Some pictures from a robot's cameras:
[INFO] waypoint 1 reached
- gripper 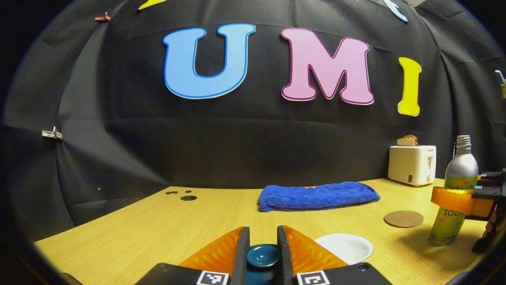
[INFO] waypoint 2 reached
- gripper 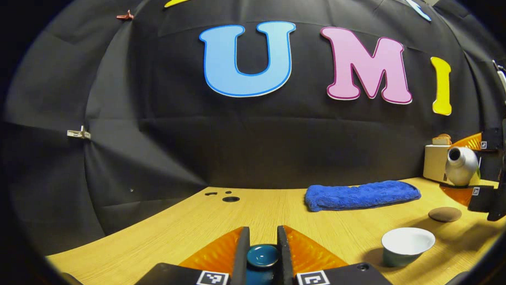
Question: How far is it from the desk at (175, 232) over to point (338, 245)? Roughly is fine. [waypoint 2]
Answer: 12 inches

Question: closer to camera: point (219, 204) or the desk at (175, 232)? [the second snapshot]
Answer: The desk at (175, 232)

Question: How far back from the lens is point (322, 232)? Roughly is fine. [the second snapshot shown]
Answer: 11 inches

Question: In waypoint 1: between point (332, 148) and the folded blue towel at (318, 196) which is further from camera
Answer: Point (332, 148)

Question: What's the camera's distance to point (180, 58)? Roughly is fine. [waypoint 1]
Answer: 20 inches

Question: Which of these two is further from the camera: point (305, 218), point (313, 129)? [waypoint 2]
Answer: Point (313, 129)

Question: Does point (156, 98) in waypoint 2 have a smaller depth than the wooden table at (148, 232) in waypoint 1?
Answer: No

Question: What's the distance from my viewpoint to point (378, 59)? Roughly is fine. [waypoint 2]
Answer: 18 inches

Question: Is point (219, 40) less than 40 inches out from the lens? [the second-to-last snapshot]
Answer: Yes

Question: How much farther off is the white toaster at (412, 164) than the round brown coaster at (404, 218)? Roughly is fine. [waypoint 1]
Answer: 8 inches

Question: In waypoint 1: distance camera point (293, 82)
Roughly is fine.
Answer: 21 inches

